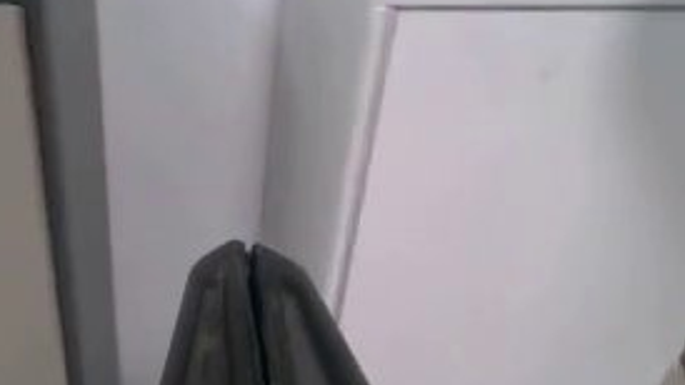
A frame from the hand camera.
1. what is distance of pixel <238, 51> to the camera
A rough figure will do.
Depth: 73 cm.
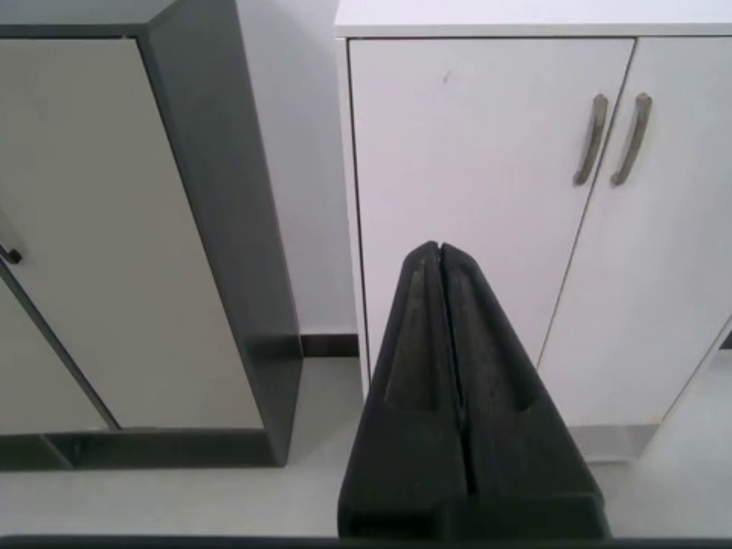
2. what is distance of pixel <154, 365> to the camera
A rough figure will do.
Depth: 74 cm.
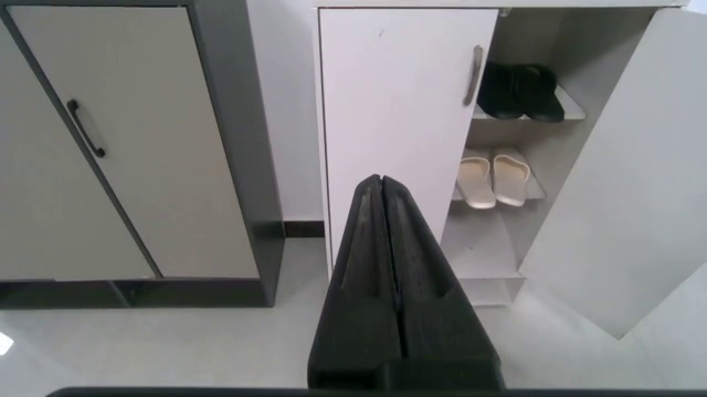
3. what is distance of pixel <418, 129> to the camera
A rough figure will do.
Depth: 62 cm.
